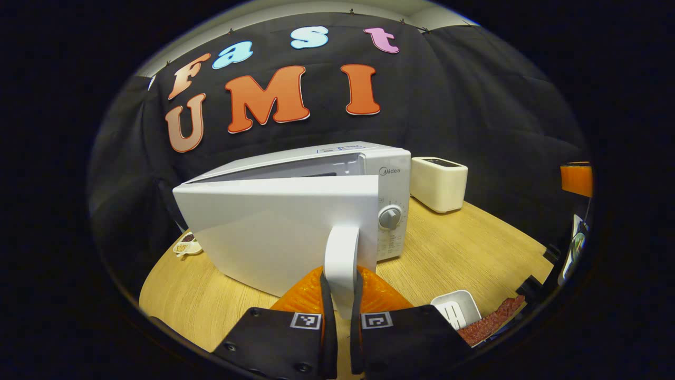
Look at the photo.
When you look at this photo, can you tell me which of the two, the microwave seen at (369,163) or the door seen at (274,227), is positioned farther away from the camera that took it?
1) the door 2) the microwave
2) the microwave
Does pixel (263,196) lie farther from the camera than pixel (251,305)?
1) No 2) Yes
1) No
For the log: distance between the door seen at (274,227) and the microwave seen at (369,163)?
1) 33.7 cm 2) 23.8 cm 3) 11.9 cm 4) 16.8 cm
4) 16.8 cm
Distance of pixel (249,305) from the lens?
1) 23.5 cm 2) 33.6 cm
1) 23.5 cm
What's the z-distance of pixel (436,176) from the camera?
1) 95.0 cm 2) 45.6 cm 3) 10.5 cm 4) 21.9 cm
2) 45.6 cm
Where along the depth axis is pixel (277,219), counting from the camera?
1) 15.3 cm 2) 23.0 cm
1) 15.3 cm
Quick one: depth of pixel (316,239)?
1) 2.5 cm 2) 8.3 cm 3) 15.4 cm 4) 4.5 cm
3) 15.4 cm
